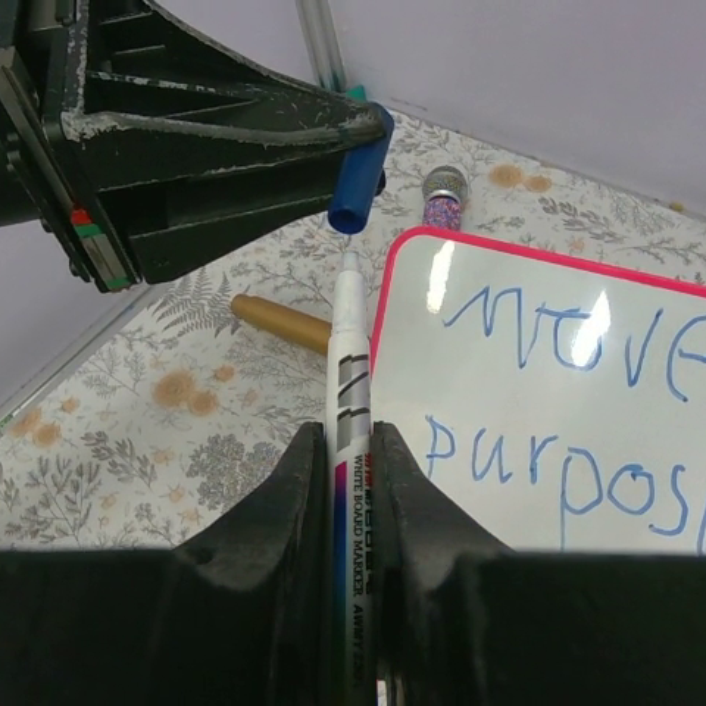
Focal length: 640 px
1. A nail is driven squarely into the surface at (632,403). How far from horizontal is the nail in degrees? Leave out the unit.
44
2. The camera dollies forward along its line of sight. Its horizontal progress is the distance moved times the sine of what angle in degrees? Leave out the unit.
36
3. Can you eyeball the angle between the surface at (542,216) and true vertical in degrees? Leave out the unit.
90
